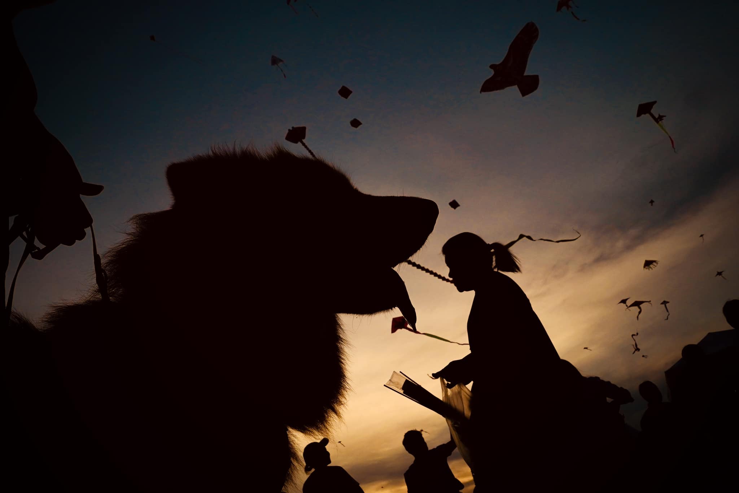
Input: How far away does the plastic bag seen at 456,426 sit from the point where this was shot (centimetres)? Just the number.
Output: 120.8
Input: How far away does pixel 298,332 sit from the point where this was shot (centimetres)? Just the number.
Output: 74.1
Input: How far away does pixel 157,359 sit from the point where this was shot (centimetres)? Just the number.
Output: 63.0
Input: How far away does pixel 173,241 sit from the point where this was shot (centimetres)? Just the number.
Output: 71.4
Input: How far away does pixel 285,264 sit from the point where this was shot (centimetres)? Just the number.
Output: 75.5
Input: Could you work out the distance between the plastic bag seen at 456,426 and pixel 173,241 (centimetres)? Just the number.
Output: 98.2
